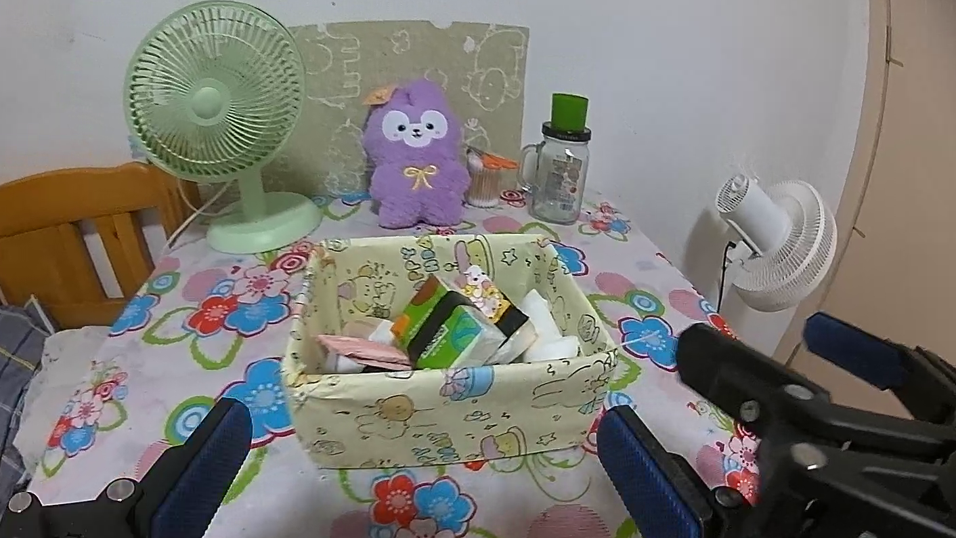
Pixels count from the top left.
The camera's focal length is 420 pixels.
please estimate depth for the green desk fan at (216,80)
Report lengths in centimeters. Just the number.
35.8
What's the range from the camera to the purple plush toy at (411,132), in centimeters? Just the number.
54.6
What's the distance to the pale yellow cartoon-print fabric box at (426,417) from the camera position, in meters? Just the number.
0.228
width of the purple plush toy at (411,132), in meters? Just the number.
0.126
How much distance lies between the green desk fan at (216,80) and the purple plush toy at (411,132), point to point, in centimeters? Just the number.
27.5
